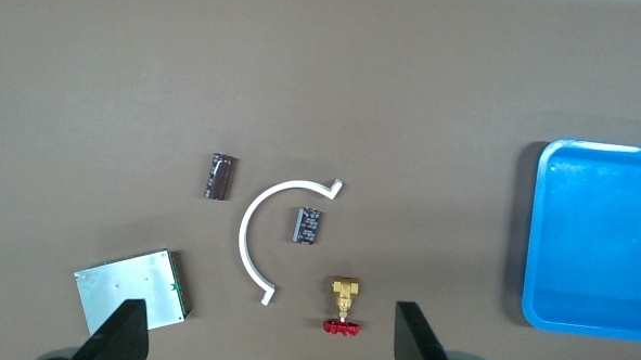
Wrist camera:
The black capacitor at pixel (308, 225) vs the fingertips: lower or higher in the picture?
The black capacitor at pixel (308, 225) is higher in the picture.
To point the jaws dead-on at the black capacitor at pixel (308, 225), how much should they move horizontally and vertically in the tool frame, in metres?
Move the gripper 0.025 m to the right and 0.057 m down.
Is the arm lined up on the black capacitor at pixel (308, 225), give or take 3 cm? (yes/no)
no
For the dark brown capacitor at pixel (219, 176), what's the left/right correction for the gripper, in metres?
Estimate: 0.096 m to the left.
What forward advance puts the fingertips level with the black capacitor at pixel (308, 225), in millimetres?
415 mm from the fingertips.
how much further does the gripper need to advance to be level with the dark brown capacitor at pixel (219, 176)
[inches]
16.2 in forward.
